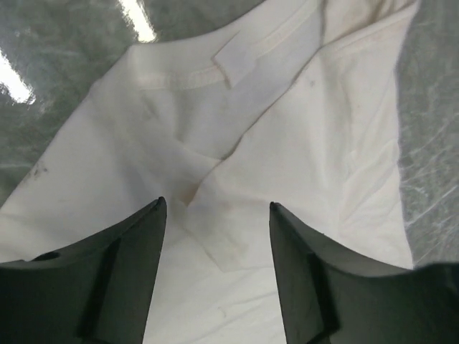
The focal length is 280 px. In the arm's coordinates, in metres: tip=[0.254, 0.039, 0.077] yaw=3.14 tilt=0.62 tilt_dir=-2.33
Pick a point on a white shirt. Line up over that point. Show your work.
White shirt: at (265, 109)
Going straight down, the gripper lands at: (178, 160)
Gap right in the image ≈ 0.070 m
Gap up in the image ≈ 0.033 m
Image right, in the arm's axes = (cos(yaw), sin(yaw)) = (cos(3.14), sin(3.14)) = (-1.000, 0.002)
Image up, in the arm's axes = (-sin(yaw), cos(yaw)) = (-0.002, -1.000)
Move = gap right × image right + gap up × image up = 0.070 × (-1.000, 0.002) + 0.033 × (-0.002, -1.000) = (-0.070, -0.033) m
New position = tip + move = (0.254, 0.039) + (-0.070, -0.033) = (0.184, 0.006) m
Distance to move = √((-0.070)² + (-0.033)²) = 0.077 m
Lined up before moving (within 0.02 m)? 0.077 ≥ 0.02, so no
